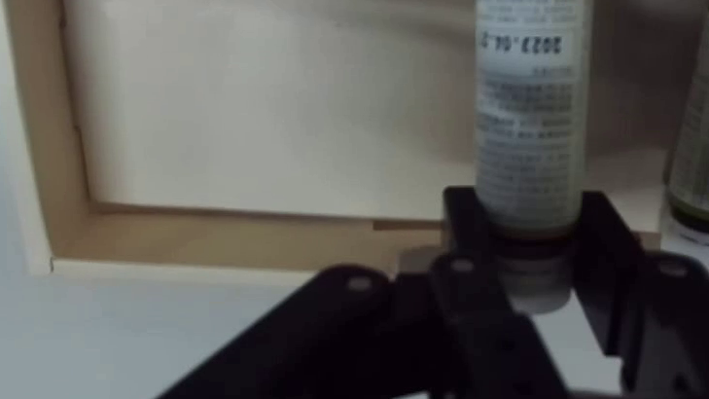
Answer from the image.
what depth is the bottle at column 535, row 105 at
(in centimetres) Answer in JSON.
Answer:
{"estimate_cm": 14.4}
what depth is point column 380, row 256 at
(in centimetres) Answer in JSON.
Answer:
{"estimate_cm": 19.8}
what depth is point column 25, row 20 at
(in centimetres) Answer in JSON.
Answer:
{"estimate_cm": 16.6}
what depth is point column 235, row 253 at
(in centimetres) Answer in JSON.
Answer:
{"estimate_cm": 19.6}
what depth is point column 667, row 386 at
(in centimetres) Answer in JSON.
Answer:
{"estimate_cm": 10.8}
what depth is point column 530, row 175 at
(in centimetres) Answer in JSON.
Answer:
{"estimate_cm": 15.0}
